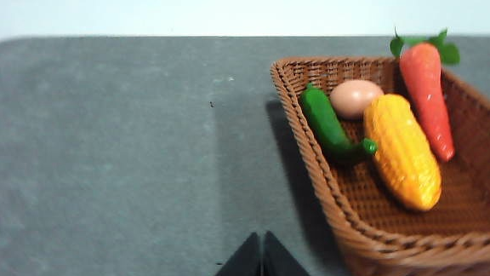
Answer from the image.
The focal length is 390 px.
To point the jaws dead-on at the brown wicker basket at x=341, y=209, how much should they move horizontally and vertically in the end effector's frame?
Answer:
Move 4.5 cm right and 4.0 cm down.
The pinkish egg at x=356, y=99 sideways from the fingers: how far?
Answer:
From here, 9.7 cm right.
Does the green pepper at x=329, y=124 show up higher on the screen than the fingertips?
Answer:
Yes.
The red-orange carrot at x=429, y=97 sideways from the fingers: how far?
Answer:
From here, 16.6 cm right.
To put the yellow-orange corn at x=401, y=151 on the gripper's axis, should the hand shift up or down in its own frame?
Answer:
It's down.
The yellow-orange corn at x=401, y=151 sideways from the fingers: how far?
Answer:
From here, 10.9 cm right.
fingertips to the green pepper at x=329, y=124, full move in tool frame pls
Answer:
Move 6.3 cm right, 3.5 cm down and 24.6 cm forward.
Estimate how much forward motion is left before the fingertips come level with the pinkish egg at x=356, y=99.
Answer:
That'd be 29.0 cm.
